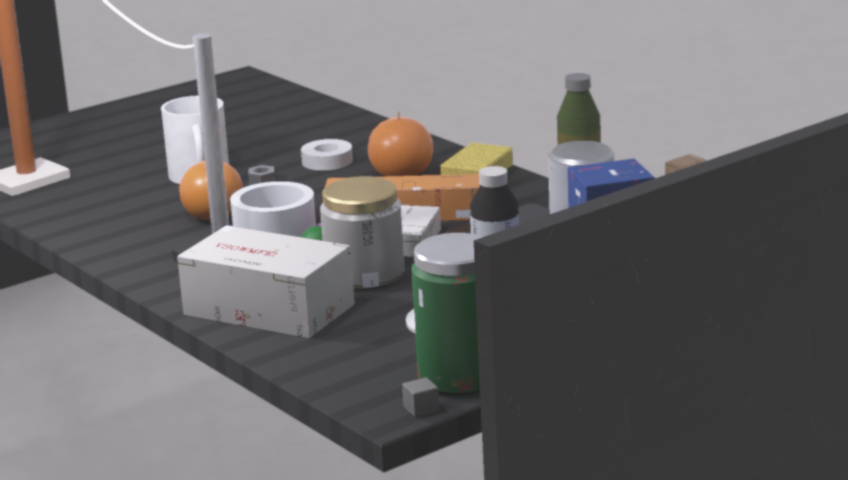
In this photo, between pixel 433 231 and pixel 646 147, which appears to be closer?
pixel 433 231

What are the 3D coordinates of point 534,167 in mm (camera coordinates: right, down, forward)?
(274, -180, 4768)

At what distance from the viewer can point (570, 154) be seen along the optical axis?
2150 millimetres

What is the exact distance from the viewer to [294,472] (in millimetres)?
3384

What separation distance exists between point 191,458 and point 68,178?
3.529 feet

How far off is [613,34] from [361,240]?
3.848 m

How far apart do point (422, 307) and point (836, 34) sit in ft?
13.490

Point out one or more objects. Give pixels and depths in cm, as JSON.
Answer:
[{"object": "box", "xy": [266, 281], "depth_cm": 199.3}]

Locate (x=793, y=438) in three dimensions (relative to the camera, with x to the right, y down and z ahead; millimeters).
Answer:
(354, 190, 1842)

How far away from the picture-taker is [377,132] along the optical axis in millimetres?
2395

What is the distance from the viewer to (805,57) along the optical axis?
550.3cm

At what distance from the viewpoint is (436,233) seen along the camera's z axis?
7.339 ft

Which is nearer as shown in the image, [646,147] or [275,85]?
[275,85]

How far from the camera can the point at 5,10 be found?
93.86 inches

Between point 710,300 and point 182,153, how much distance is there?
0.922m

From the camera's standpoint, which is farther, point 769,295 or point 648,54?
point 648,54

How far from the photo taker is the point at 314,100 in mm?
2740

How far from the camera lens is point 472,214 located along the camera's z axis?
2.088m
